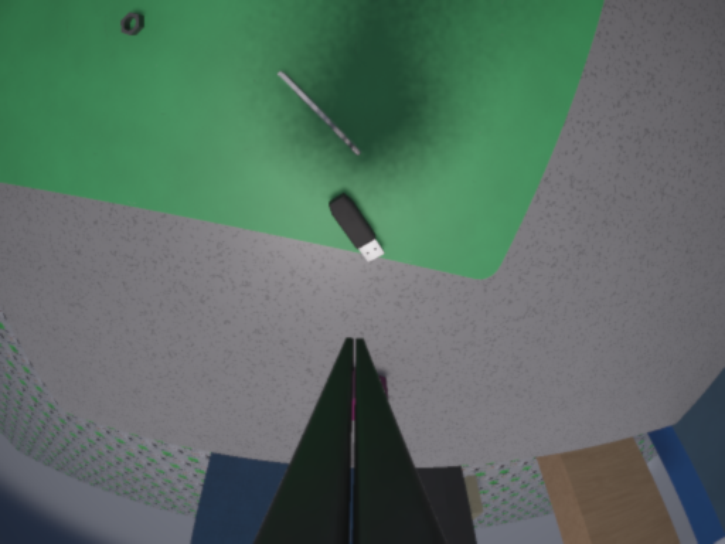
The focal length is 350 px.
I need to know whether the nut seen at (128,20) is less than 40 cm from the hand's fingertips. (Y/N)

Y

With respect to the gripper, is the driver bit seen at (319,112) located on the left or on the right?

left

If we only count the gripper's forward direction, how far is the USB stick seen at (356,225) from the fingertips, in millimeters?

around 97 mm

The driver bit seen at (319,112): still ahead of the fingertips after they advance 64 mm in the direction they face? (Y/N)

Y

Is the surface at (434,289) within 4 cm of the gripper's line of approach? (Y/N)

N

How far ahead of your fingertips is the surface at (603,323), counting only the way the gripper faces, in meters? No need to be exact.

around 0.12 m

